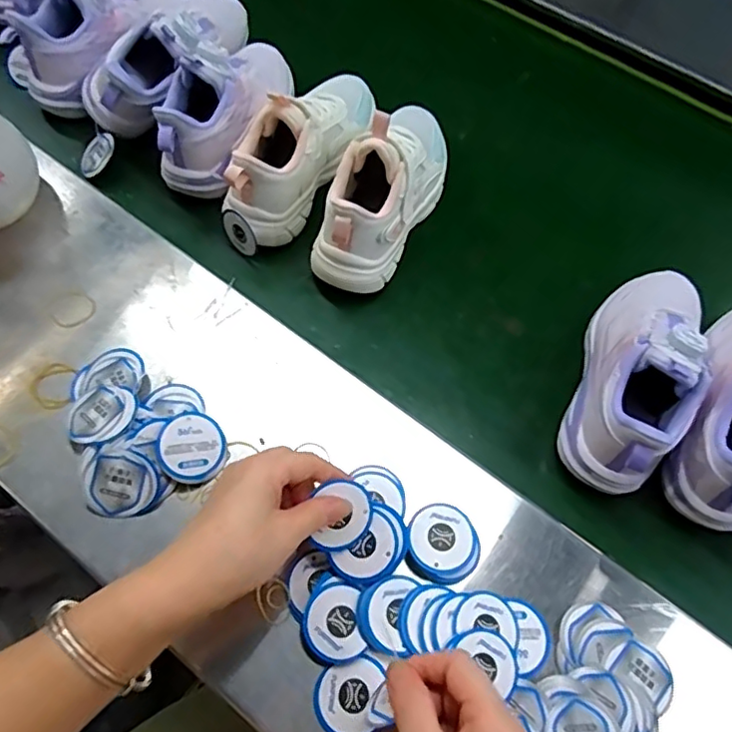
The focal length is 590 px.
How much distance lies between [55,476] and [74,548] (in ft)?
0.180

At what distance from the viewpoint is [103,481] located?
0.422 m

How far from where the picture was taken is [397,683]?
1.026 ft

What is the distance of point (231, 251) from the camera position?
58.5 centimetres

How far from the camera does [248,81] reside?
1.929 ft

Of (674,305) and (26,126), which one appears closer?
(674,305)

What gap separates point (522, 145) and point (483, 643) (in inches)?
21.30

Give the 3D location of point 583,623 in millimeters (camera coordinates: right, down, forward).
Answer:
(151, 179, 408)

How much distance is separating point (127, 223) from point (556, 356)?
414 mm

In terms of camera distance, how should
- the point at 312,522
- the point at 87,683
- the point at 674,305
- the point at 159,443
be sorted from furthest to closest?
the point at 674,305 > the point at 159,443 > the point at 312,522 > the point at 87,683

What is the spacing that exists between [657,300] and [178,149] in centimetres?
46.0

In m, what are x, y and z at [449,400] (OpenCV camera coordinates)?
(0.073, 0.030, 0.516)

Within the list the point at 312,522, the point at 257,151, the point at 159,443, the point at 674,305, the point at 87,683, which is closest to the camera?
the point at 87,683

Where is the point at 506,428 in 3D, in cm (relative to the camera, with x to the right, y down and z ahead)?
(12.1, 5.4, 50.7)

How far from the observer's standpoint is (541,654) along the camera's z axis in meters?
0.400

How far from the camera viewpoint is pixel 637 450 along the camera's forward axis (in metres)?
0.409

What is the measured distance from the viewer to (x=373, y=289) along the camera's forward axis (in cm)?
55.3

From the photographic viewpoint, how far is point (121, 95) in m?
0.568

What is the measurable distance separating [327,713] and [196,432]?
0.698ft

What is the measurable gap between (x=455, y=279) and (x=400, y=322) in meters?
0.074

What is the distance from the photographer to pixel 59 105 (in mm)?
631

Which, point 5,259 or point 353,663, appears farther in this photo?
point 5,259
